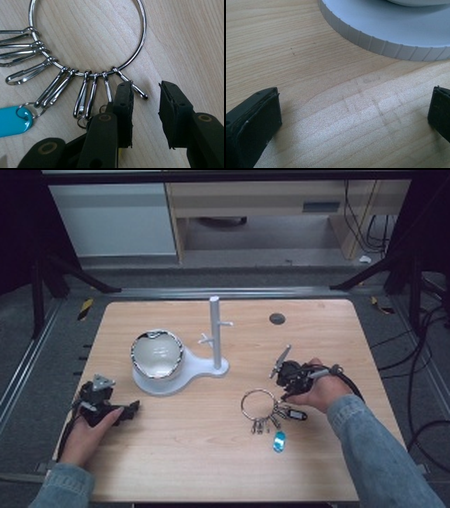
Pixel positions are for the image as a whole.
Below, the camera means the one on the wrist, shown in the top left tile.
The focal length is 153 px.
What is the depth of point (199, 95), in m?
0.14
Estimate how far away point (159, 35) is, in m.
0.13
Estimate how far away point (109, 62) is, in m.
0.12
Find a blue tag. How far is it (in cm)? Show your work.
Position in the image: (4, 122)
Edge pixels: (5, 107), (10, 135)
Span in pixels = sqrt((10 - 5)**2 + (135 - 107)**2) = 28 px
True span ~ 2.1 cm
Depth = focal length * true span / span in pixels = 153 * 2.1 / 28 = 11.5 cm
